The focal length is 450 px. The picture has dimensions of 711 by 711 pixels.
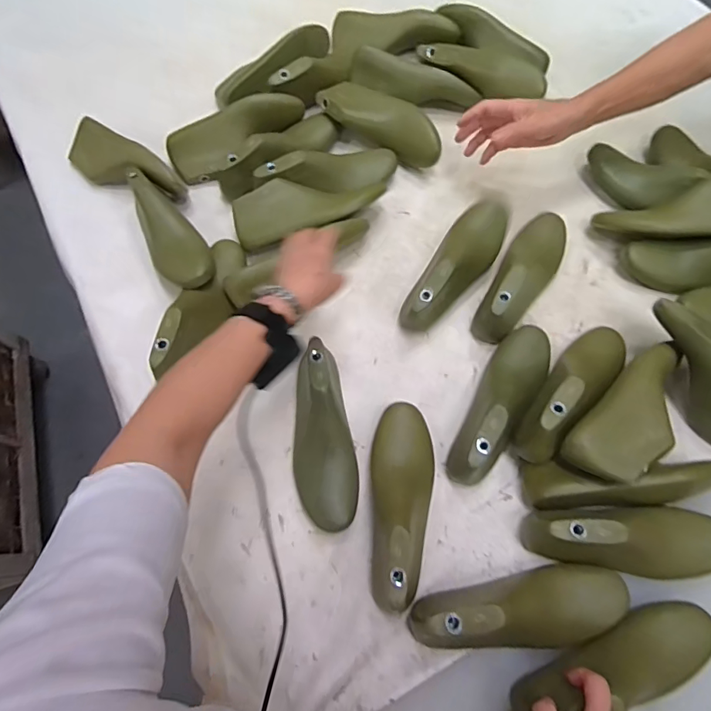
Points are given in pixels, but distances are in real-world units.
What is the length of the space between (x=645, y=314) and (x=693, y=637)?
39.7 cm

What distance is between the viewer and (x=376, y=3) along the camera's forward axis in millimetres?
1035

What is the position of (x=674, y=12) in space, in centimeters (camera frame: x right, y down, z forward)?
(62.7, -67.6, 88.6)

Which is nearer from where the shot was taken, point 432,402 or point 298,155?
point 432,402

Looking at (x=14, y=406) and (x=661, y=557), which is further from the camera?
(x=14, y=406)

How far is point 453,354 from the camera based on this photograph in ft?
2.106

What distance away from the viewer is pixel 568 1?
3.113 ft

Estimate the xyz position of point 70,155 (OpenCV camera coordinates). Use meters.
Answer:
(-0.478, -0.336, 0.755)

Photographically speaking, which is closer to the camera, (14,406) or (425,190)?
(425,190)

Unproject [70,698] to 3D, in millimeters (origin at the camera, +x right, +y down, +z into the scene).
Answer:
(-110, 133, 174)

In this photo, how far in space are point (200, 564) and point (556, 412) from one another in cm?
44.7

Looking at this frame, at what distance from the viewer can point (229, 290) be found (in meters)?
0.620

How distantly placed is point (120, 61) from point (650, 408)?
1125mm

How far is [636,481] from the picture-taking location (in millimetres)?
484

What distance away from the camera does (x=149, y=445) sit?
13.39 inches

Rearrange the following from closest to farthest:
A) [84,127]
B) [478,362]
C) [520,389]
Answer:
1. [520,389]
2. [478,362]
3. [84,127]

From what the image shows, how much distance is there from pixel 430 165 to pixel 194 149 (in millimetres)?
389

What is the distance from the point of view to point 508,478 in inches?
22.44

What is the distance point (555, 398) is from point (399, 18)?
75.6cm

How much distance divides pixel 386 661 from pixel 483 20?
99.8 cm

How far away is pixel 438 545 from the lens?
53.8 centimetres

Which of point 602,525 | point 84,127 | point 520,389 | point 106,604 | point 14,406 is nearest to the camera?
point 106,604

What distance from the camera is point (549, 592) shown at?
18.32 inches
